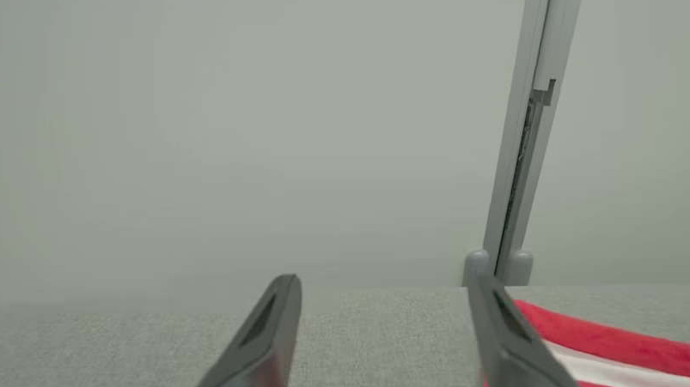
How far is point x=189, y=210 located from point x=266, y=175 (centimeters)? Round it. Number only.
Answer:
13
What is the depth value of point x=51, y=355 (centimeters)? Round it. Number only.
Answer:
28
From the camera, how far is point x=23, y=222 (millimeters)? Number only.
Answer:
653
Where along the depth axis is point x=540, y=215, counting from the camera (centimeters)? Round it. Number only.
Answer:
65
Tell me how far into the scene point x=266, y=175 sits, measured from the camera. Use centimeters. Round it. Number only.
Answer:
63
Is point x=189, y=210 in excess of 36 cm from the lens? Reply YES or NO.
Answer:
YES
